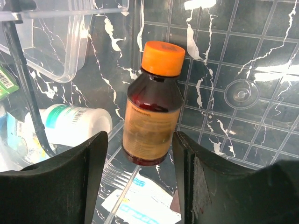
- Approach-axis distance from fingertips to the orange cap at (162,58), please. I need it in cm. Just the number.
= 2.4
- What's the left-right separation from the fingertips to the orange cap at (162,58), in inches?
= right: 0.7
